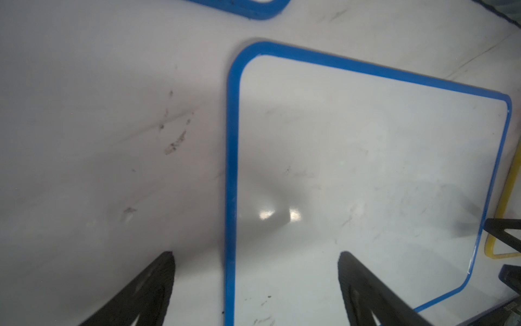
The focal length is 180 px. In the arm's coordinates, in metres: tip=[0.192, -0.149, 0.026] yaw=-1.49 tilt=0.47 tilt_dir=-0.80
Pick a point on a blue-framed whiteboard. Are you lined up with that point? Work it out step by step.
Blue-framed whiteboard: at (281, 55)
Spot straight below the gripper: (248, 243)
Offset right in the picture: about 0.017 m
Offset up in the picture: about 0.100 m
Picture right, in the arm's axes = (cos(yaw), sin(yaw)) = (cos(-1.49), sin(-1.49)) = (0.081, -0.997)
Picture up, in the arm's axes = (-sin(yaw), cos(yaw)) = (0.997, 0.081)
Move = offset right * picture right + offset up * picture up = 0.017 * (0.081, -0.997) + 0.100 * (0.997, 0.081) = (0.101, -0.009) m
Goal = tip + move = (0.192, -0.149) + (0.101, -0.009) = (0.293, -0.158) m
Length of the move = sqrt(0.101^2 + (-0.009)^2) = 0.101 m
Lined up (within 0.02 m)? 0.101 >= 0.02, so no
